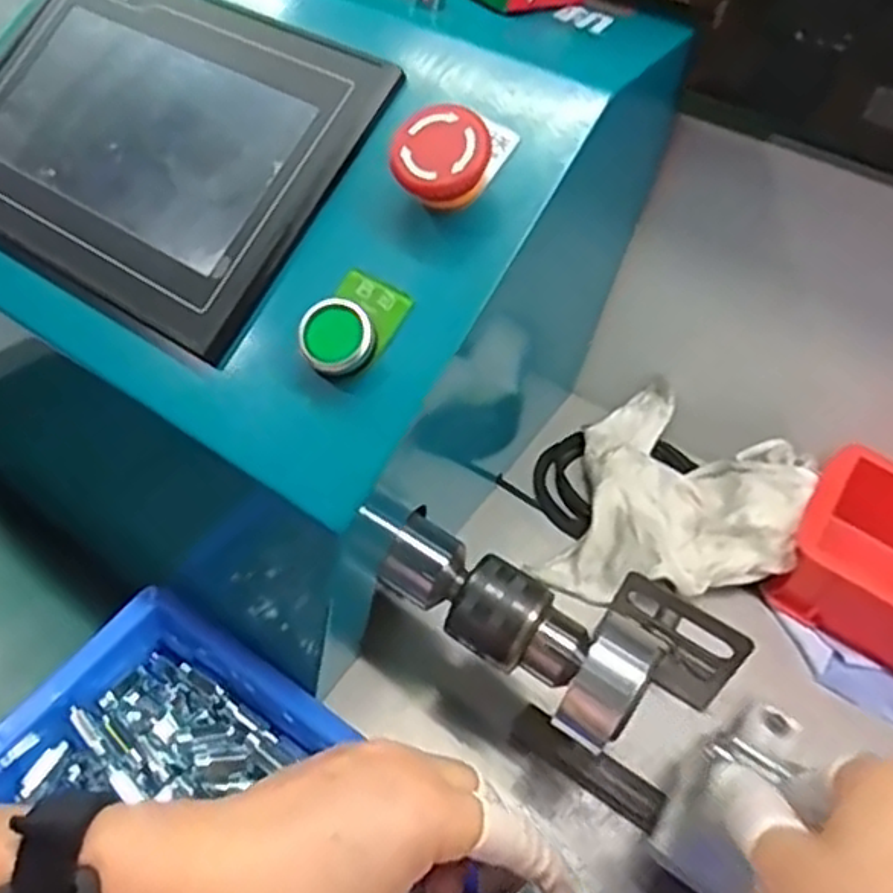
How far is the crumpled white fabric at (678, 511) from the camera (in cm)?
49.1
